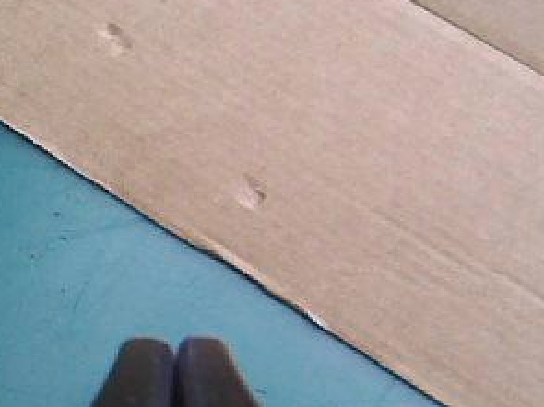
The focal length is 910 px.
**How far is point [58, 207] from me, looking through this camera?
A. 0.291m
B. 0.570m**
A. 0.291m

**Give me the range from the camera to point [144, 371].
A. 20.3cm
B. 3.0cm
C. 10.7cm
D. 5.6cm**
C. 10.7cm

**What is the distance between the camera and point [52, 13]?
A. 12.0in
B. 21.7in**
A. 12.0in

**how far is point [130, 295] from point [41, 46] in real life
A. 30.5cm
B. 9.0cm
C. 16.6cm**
B. 9.0cm

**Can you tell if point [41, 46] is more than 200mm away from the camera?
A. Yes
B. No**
A. Yes

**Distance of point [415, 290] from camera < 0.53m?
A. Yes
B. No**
A. Yes

